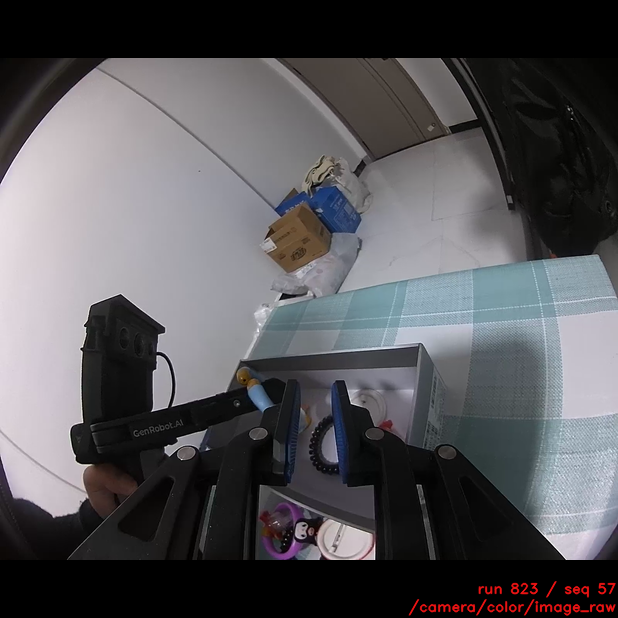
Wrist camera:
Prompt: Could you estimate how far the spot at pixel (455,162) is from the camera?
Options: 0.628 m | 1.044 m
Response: 1.044 m

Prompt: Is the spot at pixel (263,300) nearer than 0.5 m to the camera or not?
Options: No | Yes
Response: No

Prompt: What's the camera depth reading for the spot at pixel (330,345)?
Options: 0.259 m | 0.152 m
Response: 0.259 m

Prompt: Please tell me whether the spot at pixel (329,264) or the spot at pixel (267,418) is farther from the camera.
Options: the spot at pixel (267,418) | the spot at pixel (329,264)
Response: the spot at pixel (329,264)

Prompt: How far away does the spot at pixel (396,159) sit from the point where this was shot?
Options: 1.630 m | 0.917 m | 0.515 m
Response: 1.630 m

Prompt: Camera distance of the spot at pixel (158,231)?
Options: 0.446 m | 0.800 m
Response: 0.800 m

